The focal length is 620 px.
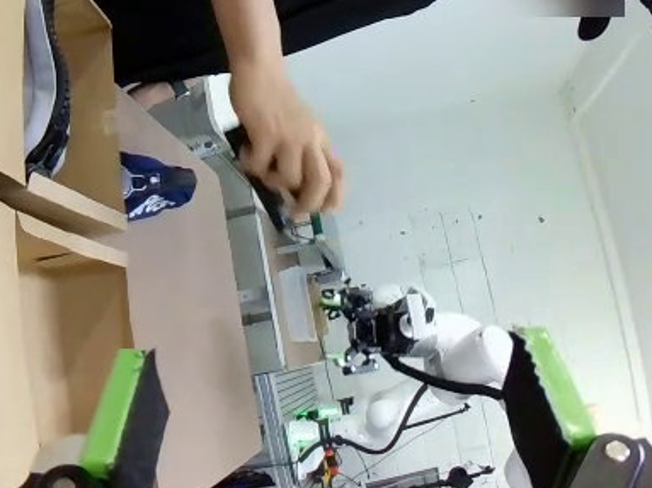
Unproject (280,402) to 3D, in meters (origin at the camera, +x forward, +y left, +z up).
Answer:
(1.954, 0.146, -0.514)

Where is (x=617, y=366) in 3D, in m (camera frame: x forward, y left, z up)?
(3.372, -1.733, -0.753)

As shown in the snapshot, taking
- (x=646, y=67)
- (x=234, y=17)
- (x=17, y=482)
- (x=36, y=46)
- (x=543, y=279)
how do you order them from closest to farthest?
(x=17, y=482) → (x=36, y=46) → (x=234, y=17) → (x=646, y=67) → (x=543, y=279)

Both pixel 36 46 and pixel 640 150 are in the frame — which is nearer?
pixel 36 46

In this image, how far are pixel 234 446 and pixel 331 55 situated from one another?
273.0 cm

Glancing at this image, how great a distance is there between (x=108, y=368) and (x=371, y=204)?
3.297 meters

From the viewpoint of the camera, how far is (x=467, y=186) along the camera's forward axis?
3.804 metres

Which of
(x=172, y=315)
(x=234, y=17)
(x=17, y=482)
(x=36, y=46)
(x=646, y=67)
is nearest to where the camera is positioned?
(x=17, y=482)

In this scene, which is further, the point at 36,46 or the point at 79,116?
the point at 79,116

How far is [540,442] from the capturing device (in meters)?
0.115

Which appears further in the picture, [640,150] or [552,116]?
[552,116]

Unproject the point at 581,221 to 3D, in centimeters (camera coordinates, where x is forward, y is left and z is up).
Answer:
(367.4, -161.0, 11.9)

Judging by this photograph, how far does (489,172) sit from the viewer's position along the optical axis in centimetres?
382.0

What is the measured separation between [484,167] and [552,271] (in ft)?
2.590

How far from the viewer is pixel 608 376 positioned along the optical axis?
3.356 m

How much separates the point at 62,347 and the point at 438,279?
10.507 feet

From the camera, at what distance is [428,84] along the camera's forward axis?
373.8 centimetres

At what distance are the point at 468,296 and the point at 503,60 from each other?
4.781ft

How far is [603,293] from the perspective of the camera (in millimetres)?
3520

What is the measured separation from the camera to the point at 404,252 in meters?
3.702

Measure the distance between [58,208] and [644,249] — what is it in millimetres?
3367

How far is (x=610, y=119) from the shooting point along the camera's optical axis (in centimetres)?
338.1

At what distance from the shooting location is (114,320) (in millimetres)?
567
